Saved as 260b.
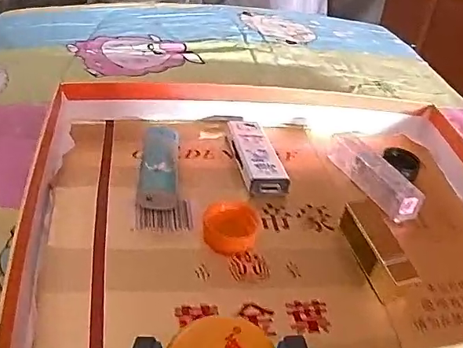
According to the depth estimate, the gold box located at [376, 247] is 0.250m from the camera.
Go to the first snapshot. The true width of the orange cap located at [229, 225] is 0.032m.
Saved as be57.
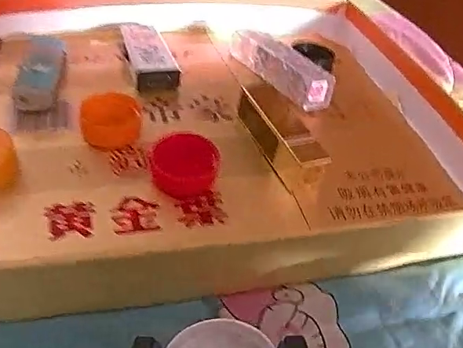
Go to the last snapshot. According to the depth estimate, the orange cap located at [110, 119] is 0.217m from the camera.
